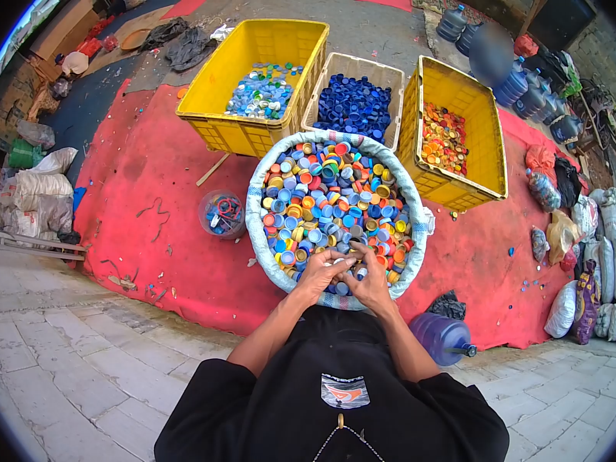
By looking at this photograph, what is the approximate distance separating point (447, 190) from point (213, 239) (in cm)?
128.1

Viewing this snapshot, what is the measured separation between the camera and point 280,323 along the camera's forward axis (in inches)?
16.18

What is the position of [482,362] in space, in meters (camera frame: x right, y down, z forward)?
(1.028, 0.784, 0.950)

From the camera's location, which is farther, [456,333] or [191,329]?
[191,329]

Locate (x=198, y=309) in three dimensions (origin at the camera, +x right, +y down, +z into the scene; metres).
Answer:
(-0.698, 0.495, 1.325)

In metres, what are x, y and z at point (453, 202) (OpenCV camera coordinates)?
(0.625, -0.125, 0.872)

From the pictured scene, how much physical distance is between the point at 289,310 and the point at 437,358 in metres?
0.954

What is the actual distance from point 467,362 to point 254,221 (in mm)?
1414

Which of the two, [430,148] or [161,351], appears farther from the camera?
[430,148]

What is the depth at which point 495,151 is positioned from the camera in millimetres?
735

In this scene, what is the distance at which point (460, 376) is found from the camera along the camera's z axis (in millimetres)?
833

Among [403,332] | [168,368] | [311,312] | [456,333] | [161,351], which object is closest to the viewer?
[403,332]

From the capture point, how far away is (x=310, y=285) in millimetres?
430

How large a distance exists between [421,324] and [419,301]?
19.0 centimetres

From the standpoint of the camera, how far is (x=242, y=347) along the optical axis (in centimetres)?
38.7

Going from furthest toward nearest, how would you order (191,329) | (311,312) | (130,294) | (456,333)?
1. (130,294)
2. (191,329)
3. (456,333)
4. (311,312)

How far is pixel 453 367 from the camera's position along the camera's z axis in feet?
3.156

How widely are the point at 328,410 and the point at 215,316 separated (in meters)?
1.282

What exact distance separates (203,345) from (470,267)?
5.526 ft

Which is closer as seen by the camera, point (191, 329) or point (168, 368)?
point (168, 368)

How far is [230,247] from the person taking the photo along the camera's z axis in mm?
1374

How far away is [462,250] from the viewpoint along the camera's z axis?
1.339m

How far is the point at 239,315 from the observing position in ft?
4.394
